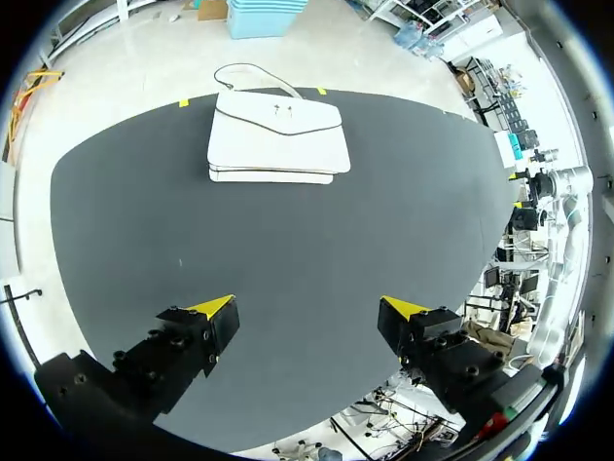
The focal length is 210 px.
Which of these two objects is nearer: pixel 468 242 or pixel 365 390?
pixel 365 390

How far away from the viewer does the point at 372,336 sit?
0.375 metres

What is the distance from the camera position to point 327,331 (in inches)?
13.22

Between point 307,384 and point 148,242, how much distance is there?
371 mm

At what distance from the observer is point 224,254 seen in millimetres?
280

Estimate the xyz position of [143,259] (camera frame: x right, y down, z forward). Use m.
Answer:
(-0.239, 0.043, 0.230)

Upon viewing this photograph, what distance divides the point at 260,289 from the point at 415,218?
372 mm

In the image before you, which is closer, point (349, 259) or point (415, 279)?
point (349, 259)

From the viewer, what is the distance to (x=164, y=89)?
0.776ft

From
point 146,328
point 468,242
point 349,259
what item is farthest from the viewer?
point 468,242

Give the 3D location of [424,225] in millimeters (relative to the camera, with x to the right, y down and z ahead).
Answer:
(292, -12, 453)

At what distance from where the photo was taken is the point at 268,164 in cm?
24.3

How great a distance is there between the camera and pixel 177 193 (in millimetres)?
256

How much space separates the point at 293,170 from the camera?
0.267 meters

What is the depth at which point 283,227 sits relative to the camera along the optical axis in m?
0.317

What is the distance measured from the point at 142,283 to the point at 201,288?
99 millimetres

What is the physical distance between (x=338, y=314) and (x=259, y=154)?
0.290 m

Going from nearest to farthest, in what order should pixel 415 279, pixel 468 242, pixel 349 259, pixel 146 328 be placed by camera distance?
pixel 146 328 < pixel 349 259 < pixel 415 279 < pixel 468 242

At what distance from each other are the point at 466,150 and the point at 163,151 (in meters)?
1.005

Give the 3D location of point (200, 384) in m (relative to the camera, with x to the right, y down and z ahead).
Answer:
(-0.180, 0.261, 0.241)

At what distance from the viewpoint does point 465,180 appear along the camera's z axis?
1.929 ft

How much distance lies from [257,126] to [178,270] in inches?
8.99

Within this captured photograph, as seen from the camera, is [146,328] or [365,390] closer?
[146,328]
